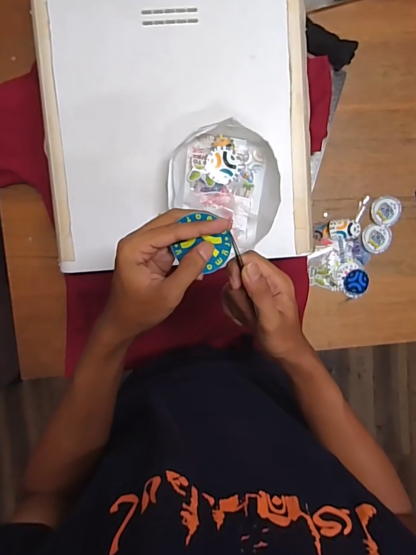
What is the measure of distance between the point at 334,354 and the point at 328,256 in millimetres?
986

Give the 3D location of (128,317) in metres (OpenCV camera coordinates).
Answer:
(-0.074, 0.038, 0.348)

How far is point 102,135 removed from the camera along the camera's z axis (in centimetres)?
57.4

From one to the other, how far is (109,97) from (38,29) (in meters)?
0.136

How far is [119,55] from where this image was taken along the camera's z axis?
55.6cm

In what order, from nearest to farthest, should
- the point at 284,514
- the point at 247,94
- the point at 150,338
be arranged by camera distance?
1. the point at 284,514
2. the point at 247,94
3. the point at 150,338

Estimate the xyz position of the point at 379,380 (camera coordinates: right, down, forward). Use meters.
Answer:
(0.747, 0.449, 1.612)

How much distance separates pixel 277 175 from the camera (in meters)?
0.536

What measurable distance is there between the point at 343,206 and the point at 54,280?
0.603 metres

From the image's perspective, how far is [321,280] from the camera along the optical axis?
75.5 centimetres

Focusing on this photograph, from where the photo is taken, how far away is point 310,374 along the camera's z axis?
40.0 cm

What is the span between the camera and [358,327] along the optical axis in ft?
2.573

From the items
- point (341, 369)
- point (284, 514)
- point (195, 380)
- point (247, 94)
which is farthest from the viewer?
point (341, 369)

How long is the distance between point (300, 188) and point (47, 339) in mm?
564

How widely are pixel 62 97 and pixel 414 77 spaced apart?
67.2 cm

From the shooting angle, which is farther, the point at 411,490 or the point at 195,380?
the point at 411,490

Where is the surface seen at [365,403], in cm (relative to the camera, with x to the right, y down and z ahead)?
(69.8, 56.0, 164.2)

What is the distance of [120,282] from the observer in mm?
339

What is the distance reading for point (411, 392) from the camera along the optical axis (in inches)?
64.28

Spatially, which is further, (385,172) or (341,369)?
(341,369)

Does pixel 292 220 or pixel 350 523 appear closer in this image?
pixel 350 523

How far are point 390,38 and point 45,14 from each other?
0.633 m

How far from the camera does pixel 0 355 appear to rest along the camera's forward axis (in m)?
1.046
